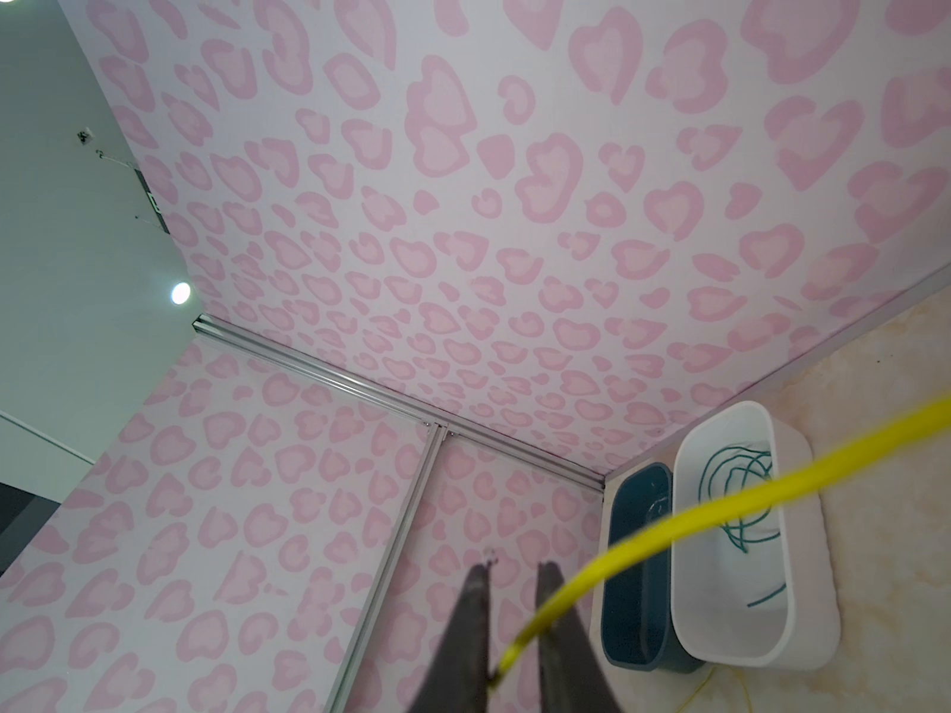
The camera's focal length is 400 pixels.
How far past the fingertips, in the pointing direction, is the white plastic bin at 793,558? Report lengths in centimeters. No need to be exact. approx. 17cm
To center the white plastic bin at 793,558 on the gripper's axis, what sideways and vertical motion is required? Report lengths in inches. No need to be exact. 10in to the right, then 8in down
